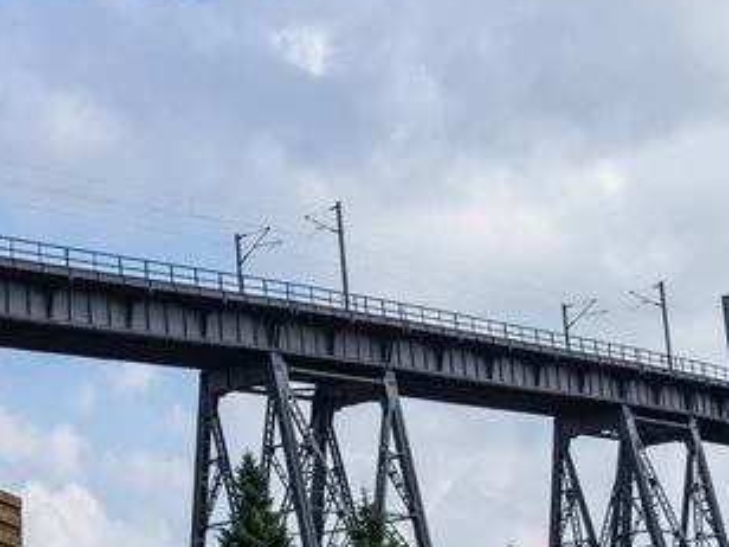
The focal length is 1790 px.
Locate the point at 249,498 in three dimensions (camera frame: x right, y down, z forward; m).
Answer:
(-2.31, 4.51, 36.09)

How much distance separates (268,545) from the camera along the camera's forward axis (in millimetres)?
35377

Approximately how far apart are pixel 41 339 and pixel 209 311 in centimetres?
402

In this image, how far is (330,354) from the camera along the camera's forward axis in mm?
42451

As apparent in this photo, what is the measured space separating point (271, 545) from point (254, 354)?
252 inches

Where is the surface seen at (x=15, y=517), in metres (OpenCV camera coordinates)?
(-3.02, 2.11, 15.51)

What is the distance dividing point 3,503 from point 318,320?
27.1 metres

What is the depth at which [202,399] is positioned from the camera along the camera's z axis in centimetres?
4114

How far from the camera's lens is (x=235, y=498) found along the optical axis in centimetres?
3781

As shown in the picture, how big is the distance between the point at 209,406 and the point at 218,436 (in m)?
1.11

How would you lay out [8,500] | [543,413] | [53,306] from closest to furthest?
[8,500] < [53,306] < [543,413]

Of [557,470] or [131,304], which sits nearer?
[131,304]

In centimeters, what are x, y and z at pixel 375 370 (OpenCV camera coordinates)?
(26, 236, 4380)

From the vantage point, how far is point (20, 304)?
36734 millimetres

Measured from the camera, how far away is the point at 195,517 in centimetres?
4031

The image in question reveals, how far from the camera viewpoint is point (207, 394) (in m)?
41.1

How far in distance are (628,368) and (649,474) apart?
2996mm

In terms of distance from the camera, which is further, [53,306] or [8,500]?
[53,306]

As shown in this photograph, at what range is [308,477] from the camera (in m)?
41.7

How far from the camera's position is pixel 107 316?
126 feet

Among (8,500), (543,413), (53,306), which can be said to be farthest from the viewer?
(543,413)

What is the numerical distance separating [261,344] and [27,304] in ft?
20.1
